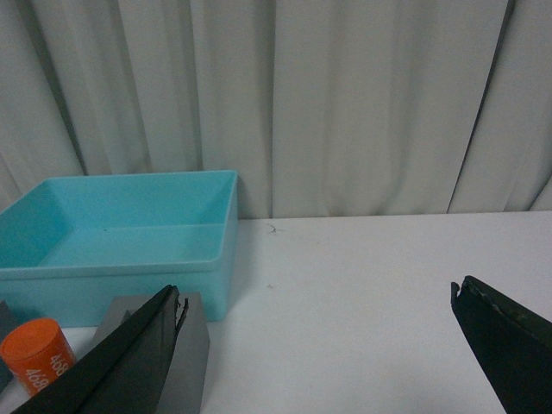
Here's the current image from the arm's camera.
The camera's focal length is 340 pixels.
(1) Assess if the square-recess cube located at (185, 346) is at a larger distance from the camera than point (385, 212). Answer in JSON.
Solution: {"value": false}
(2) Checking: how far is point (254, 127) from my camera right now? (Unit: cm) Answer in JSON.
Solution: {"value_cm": 53.3}
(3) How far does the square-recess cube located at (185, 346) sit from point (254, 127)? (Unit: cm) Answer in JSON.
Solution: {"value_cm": 34.3}
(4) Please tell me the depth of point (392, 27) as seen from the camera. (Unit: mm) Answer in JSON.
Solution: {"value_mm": 466}
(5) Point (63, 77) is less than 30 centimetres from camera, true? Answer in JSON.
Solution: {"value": false}
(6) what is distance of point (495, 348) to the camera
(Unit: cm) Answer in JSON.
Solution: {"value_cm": 8.4}
